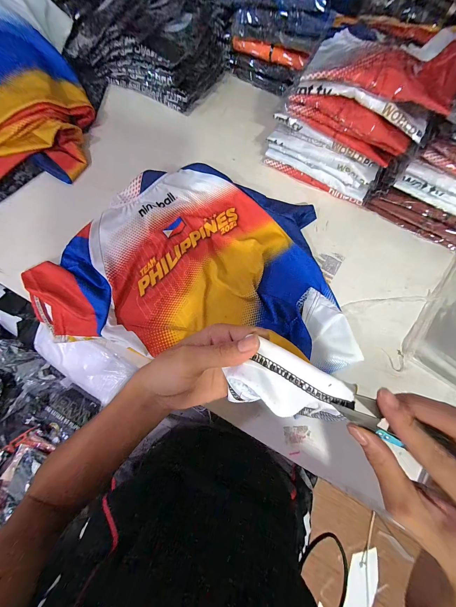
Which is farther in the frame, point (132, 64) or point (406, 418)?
point (132, 64)

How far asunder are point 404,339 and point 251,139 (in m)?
0.548

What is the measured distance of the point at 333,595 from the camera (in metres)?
0.999

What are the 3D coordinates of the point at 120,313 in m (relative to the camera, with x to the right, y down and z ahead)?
(-0.200, 0.019, 0.427)

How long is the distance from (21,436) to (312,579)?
142.0cm

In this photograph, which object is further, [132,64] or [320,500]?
[320,500]

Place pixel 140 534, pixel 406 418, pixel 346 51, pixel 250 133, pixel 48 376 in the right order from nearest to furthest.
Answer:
pixel 406 418 < pixel 140 534 < pixel 346 51 < pixel 250 133 < pixel 48 376

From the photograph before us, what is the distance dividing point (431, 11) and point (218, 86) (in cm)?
42.2

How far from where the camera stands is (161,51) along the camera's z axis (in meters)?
0.476

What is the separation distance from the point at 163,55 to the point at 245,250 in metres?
0.441

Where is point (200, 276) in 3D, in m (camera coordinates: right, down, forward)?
(-0.054, -0.053, 0.446)

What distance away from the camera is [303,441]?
386mm

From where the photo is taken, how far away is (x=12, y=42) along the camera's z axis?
0.512 m

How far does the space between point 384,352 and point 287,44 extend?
66.2 centimetres

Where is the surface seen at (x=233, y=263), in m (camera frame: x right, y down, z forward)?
(0.011, -0.080, 0.460)

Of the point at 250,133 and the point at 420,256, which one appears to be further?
the point at 250,133

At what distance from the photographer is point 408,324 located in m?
0.441

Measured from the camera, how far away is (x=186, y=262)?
0.452m

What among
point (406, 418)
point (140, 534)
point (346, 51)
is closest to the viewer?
point (406, 418)

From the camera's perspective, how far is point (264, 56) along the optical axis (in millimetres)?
525

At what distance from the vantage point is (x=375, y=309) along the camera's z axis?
0.443m

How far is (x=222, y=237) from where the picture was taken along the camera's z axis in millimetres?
477

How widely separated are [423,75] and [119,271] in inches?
23.42
